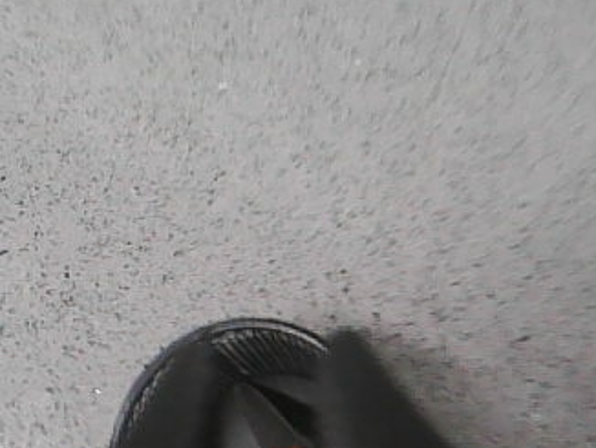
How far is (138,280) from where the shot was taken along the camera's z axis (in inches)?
16.07

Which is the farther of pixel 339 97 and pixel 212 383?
pixel 339 97

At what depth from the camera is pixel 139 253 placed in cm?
41.2

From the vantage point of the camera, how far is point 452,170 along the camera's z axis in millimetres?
411

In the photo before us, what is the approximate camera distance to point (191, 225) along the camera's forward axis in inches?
16.30

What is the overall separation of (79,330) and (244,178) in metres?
0.101

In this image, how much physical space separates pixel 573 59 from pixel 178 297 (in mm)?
214

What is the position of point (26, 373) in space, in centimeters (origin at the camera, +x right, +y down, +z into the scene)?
(-12.0, 6.6, 40.0)

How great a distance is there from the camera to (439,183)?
0.409 meters

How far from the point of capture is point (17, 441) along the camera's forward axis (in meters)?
0.391

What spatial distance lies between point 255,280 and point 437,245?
8.3cm

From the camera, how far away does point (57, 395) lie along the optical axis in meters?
0.396

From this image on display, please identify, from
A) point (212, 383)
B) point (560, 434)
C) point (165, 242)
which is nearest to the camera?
point (212, 383)

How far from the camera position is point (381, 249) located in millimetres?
403

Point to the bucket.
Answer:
(255,333)

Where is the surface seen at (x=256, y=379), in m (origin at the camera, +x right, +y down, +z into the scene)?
(-0.015, 0.058, 0.338)

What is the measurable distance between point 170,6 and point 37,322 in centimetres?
17.1
